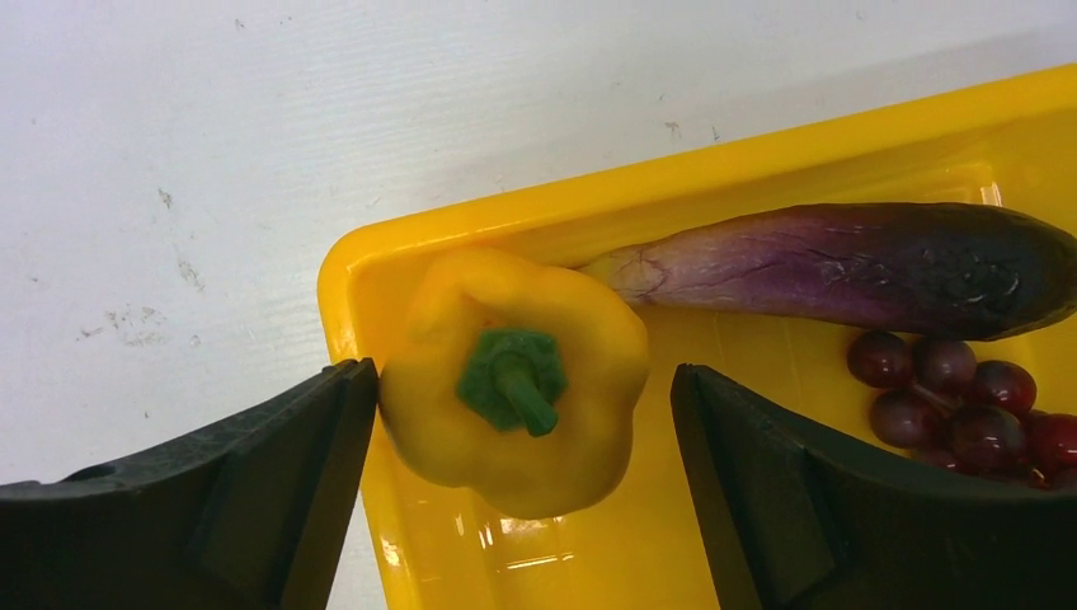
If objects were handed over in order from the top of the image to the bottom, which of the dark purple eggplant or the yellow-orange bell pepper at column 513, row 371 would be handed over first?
the dark purple eggplant

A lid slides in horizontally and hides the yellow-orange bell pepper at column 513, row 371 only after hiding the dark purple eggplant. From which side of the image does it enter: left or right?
right

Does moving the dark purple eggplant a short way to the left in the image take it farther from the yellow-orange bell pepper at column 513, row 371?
no

